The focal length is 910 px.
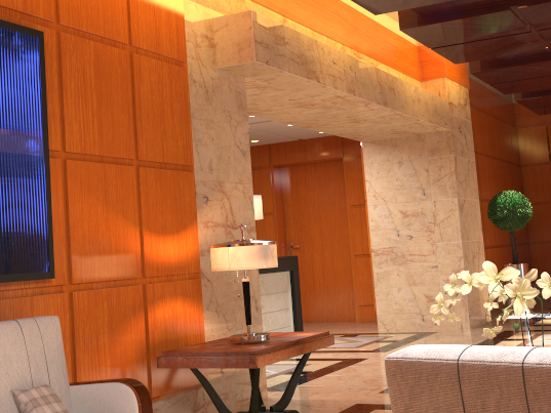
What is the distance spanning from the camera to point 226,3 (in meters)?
7.68

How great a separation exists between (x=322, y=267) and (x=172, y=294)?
29.9 ft

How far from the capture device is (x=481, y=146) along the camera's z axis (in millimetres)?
16044

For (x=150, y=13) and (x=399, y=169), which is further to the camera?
(x=399, y=169)

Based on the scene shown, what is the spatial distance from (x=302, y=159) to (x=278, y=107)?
5598 millimetres

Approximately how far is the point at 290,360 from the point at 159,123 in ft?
15.1

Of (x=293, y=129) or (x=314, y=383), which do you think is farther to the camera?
(x=293, y=129)

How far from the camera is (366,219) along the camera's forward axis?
580 inches

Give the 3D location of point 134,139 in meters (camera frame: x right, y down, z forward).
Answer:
(-0.97, -0.46, 6.18)

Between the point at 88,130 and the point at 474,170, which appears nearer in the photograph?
the point at 88,130

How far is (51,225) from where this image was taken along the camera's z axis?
517 cm

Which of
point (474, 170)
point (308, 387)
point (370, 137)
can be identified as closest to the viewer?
point (308, 387)

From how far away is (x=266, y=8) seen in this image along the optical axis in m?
8.42

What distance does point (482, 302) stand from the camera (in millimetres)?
13520

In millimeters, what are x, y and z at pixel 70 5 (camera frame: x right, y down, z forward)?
(-1291, -1266, 5594)

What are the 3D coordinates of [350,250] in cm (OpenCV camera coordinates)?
(120, 70, 1487)

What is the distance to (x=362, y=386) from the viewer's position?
802cm

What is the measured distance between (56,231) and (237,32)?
108 inches

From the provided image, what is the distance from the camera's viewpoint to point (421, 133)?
12.9 metres

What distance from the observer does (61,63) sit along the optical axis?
547 cm

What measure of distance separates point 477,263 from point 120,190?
28.1ft

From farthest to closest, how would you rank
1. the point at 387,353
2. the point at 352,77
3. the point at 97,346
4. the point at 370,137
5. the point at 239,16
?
the point at 370,137
the point at 387,353
the point at 352,77
the point at 239,16
the point at 97,346

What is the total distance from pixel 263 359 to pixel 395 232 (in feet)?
25.3
